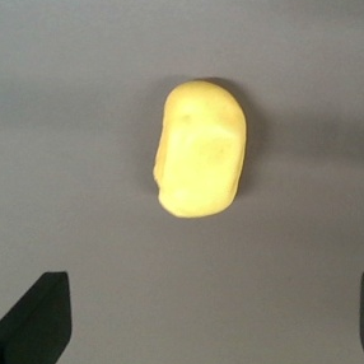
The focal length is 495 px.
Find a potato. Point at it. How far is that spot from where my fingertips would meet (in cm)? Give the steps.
Where the fingertips would meet: at (216, 305), depth ≈ 16.4 cm
Potato: at (201, 151), depth ≈ 29.7 cm
Ahead = object depth - fingertip depth = 29.7 - 16.4 = 13.3 cm
Right of the fingertips ≈ -1.7 cm
Down from the fingertips ≈ -4.3 cm
Straight-line distance = √(ahead² + right² + down²) = √(13.3² + (-1.7)² + (-4.3)²) = 14.1 cm
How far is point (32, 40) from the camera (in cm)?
33.2
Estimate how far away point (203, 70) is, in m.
0.329
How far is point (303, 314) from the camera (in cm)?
38.4
